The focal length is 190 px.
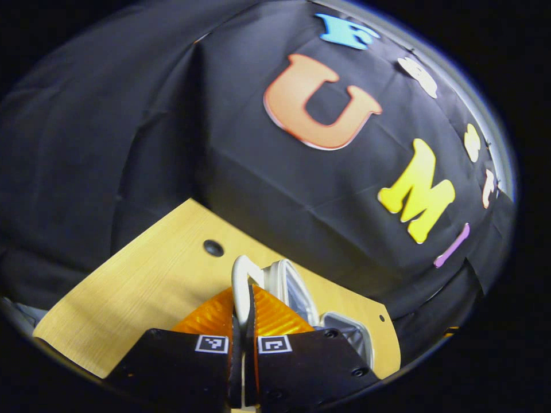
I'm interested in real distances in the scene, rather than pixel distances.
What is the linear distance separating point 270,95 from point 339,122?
18.8 cm

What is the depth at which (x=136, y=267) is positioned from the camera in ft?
0.639

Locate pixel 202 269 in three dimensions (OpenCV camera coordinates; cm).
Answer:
(-13.0, 13.1, 29.4)

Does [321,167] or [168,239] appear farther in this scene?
[321,167]

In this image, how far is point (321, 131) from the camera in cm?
40.8

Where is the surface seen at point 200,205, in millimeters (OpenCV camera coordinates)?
(-200, -3, 459)

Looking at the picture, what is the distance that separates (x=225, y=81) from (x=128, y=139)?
11.11 inches

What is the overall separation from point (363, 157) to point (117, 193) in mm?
670

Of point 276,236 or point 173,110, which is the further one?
point 276,236

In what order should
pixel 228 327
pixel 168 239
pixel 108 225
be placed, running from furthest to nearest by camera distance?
pixel 108 225, pixel 168 239, pixel 228 327

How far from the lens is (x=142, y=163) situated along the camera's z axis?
359 millimetres

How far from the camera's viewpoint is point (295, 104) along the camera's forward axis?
0.377 m

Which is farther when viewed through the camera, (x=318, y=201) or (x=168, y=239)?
(x=318, y=201)

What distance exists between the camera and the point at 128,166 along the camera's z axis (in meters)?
0.340

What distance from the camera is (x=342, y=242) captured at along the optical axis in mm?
521

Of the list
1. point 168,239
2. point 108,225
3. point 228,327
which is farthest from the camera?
point 108,225

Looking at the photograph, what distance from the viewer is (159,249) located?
0.841ft

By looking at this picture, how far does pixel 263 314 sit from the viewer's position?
8.8 cm

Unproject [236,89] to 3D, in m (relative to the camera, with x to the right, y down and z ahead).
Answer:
(-0.080, -0.318, 0.341)

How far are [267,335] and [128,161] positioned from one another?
0.493 m

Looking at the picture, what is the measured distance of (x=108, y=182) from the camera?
0.307m

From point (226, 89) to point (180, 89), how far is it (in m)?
0.113

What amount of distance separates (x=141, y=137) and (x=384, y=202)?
0.689 m
